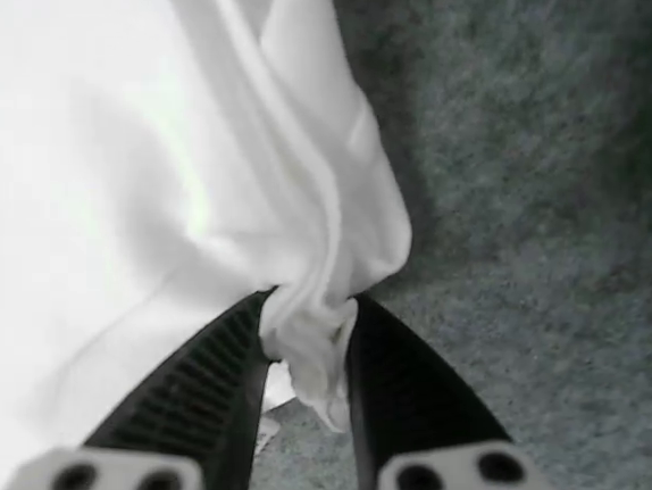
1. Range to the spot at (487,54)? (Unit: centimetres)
Looks like 8.3 centimetres.
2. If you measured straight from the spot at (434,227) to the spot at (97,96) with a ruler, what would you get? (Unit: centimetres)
Somewhere around 6.7 centimetres.
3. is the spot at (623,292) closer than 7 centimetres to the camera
No.
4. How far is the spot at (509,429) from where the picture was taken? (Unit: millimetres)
Close to 139 millimetres.
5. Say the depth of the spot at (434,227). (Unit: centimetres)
Around 10.2 centimetres.
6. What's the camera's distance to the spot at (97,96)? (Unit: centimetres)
Maybe 9.3 centimetres.
